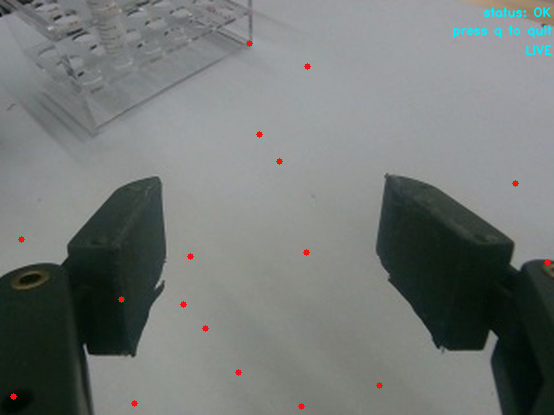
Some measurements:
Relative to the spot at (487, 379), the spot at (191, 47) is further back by 150 millimetres.
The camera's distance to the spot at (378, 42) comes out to 323 millimetres.
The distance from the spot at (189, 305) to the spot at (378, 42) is 268 millimetres.
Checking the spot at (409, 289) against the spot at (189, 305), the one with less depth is the spot at (409, 289).
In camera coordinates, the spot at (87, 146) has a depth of 241 millimetres.
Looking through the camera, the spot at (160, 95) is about 274 millimetres away.
